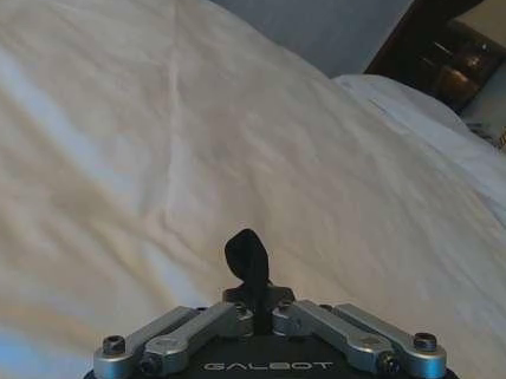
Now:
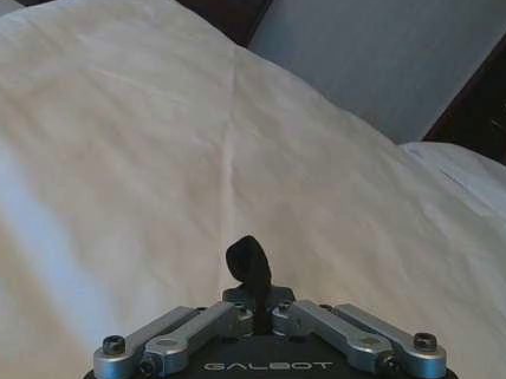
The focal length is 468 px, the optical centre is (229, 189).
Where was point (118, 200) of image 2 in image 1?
[93, 94]
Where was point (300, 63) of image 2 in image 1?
[241, 4]
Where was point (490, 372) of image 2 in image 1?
[373, 222]
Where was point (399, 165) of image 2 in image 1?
[324, 90]
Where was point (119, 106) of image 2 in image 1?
[80, 32]
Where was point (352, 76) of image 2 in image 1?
[292, 16]
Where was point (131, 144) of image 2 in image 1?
[95, 59]
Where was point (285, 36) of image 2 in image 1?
out of view
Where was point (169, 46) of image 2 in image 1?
out of view
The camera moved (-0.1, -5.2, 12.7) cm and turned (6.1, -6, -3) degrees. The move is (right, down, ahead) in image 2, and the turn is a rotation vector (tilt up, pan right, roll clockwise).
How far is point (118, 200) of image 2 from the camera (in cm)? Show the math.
Match in image 1: (93, 94)
Lens distortion: small
With the camera's turn undone = (93, 94) rotated by (-6.1, 6, 3) degrees = (150, 141)
Shift in y = 141 - 200 = -59 px
Pixels from centre = 141 - 189 = -48 px
Depth = (focal length * move down - pixels from centre * move ahead) / shift = (468 * (-5.2) - (-48) * 12.7) / (-59) = (-2433.6 - (-609.6)) / (-59) = -1824 / (-59) = 30.9 cm
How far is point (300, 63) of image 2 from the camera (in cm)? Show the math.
Match in image 1: (241, 4)
Lens distortion: small
With the camera's turn undone = (241, 4) rotated by (-6.1, 6, 3) degrees = (297, 60)
Shift in x = 297 - 300 = -3 px, too small to triangulate
Depth ~ 322.5 cm
